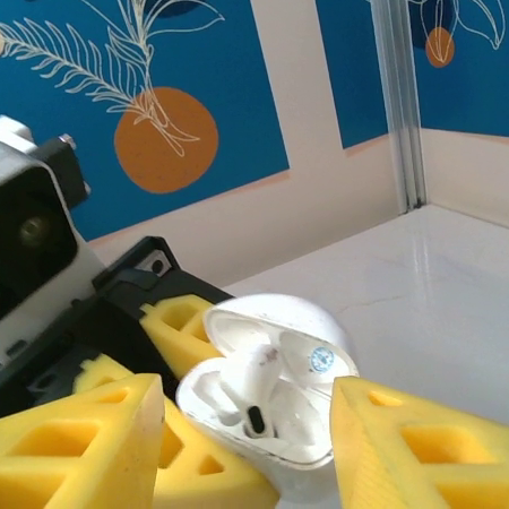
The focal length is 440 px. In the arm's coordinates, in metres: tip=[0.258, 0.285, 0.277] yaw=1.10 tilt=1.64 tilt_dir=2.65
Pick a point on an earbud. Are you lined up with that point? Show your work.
Earbud: pixel (251, 370)
Where the gripper would land if lowered straight down: (265, 456)
Error right in the image ≈ 0.000 m
Error up in the image ≈ 0.013 m
Image right, in the arm's axes = (cos(yaw), sin(yaw)) = (cos(1.10), sin(1.10)) = (0.454, 0.891)
Image up, in the arm's axes = (-sin(yaw), cos(yaw)) = (-0.891, 0.454)
Move = error right × image right + error up × image up = 0.000 × (0.454, 0.891) + 0.013 × (-0.891, 0.454) = (-0.012, 0.006) m
New position = tip + move = (0.258, 0.285) + (-0.012, 0.006) = (0.246, 0.291) m
Length of the move = √((-0.012)² + 0.006²) = 0.013 m
Lined up (within 0.02 m)? 0.013 < 0.02, so yes
